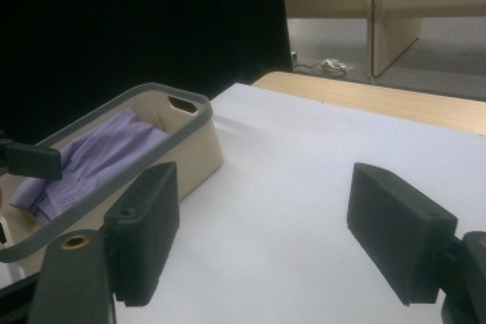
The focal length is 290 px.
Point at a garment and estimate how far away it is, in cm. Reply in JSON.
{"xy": [103, 151], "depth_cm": 42.2}
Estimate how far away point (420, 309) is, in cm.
21.2
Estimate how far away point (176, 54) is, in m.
1.157
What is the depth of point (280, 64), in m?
1.436
